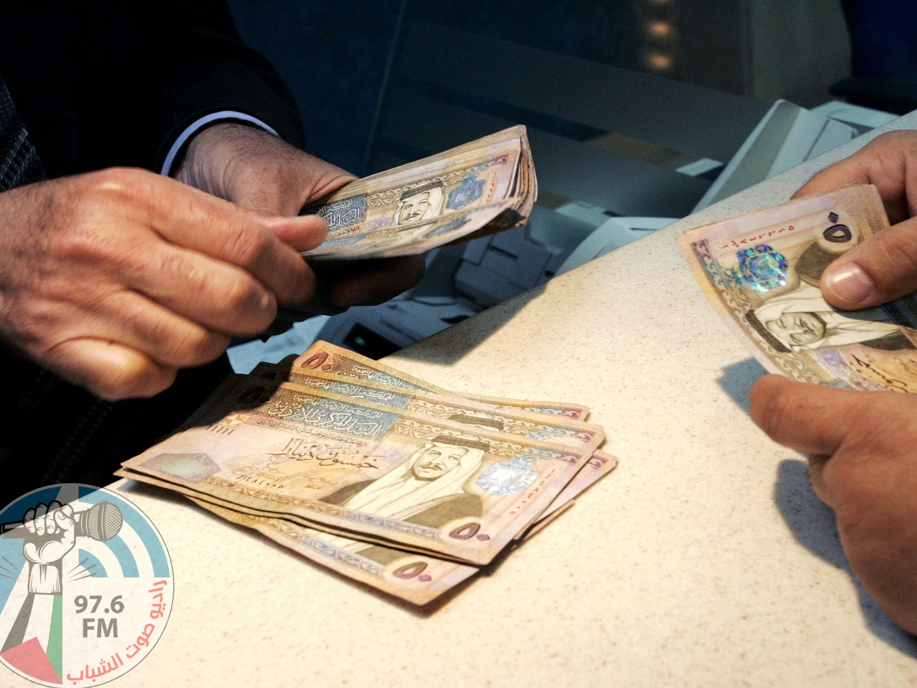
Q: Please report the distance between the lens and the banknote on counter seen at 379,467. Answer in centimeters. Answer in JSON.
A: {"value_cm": 28.5}
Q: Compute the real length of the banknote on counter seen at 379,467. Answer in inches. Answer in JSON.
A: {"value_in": 6.0}
